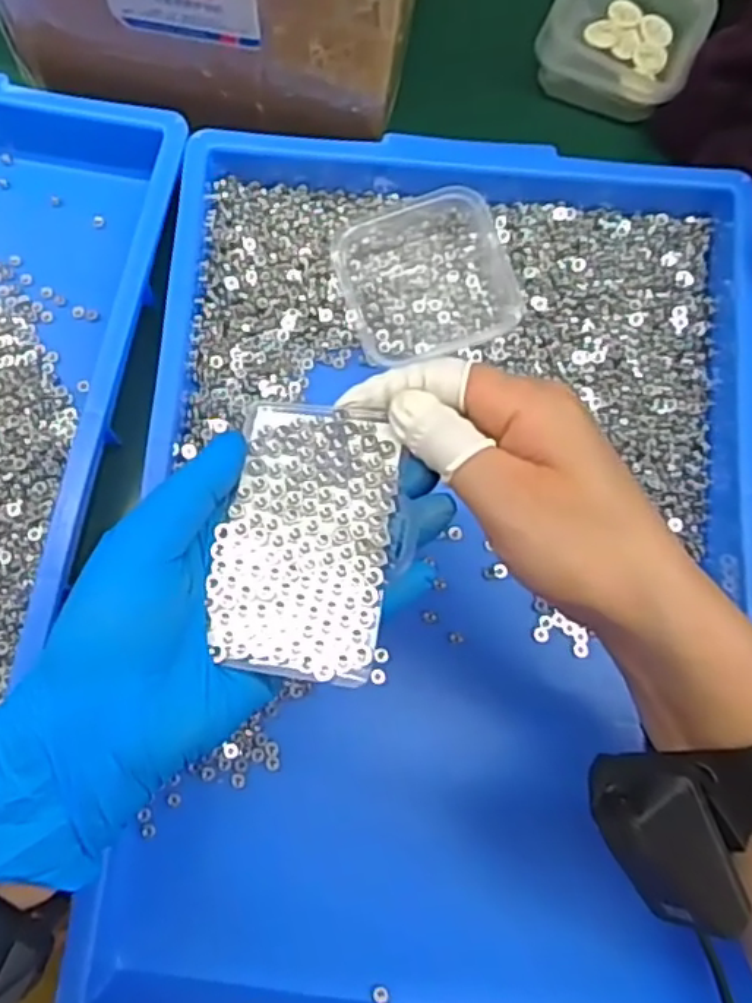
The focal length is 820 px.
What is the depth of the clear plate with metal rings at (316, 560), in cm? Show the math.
Endpoints: (342, 409), (272, 676)
Real size ~ 9.4 cm
Apparent size = sqrt((342 - 272)**2 + (676 - 409)**2) = 276 px
Distance = focal length * real size / apparent size = 820 * 9.4 / 276 = 27.9 cm
